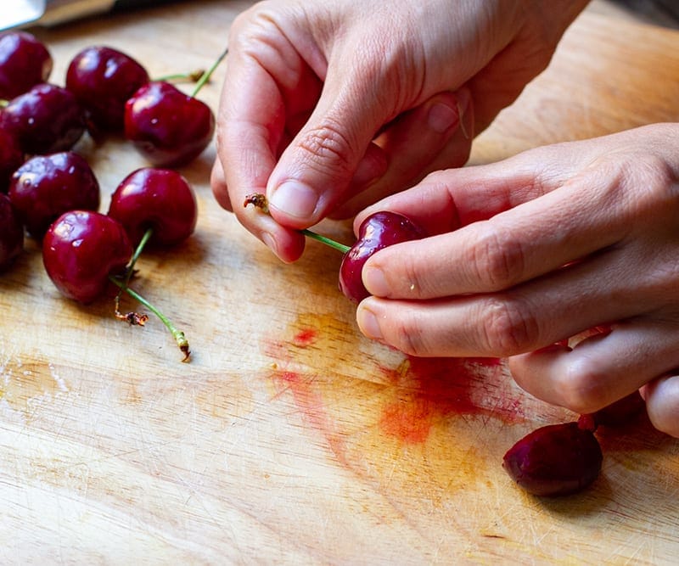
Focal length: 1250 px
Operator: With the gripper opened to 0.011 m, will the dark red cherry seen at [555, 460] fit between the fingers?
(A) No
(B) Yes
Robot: A
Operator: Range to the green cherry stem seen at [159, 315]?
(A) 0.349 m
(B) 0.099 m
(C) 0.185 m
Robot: A
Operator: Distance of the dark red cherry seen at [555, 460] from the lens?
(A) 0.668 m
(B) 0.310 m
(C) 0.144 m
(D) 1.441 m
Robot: B
